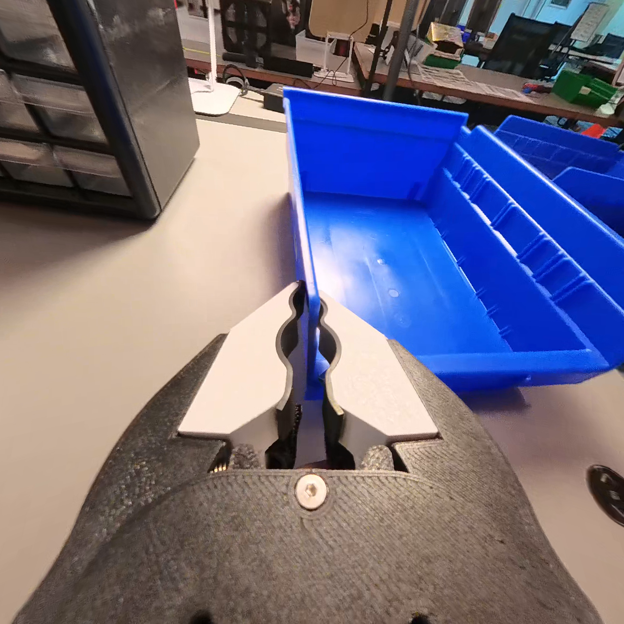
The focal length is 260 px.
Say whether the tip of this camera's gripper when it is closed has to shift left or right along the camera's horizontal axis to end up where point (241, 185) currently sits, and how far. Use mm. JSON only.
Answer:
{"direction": "left", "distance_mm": 88}

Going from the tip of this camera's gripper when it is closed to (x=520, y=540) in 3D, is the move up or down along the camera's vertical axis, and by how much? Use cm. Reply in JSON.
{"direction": "down", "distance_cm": 5.7}

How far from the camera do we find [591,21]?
133.13 inches

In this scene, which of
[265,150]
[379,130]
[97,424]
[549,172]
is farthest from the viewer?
[549,172]

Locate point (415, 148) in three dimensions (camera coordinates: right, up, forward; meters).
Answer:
(0.125, 0.197, 0.316)

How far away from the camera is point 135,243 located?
0.816 ft

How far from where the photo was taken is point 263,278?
0.807 feet

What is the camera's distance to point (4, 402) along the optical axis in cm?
15.7

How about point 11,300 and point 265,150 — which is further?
point 265,150

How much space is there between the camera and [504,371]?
15.0cm

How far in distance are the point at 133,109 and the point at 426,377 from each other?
0.282m

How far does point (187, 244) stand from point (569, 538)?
0.357 metres

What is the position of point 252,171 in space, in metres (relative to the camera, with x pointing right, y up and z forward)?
(-0.081, 0.191, 0.357)

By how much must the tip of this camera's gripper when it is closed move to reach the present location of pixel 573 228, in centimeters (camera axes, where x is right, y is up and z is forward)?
(19.7, 4.8, 4.3)

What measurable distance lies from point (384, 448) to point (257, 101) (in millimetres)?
656

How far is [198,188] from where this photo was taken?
0.316 meters

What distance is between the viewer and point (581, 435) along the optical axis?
0.197 meters

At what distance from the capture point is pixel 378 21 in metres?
1.342

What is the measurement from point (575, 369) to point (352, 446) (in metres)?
0.173

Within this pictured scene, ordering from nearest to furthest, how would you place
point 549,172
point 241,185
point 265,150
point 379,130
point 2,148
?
point 2,148, point 379,130, point 241,185, point 265,150, point 549,172

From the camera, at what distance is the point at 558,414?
0.671 feet

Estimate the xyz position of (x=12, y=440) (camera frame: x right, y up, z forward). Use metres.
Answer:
(-0.167, -0.072, 0.146)

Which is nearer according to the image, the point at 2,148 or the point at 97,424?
the point at 97,424

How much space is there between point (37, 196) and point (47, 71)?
0.114m

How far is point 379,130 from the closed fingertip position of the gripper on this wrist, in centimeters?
25.3

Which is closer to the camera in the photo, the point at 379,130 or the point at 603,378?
the point at 603,378

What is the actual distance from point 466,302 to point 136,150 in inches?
12.81
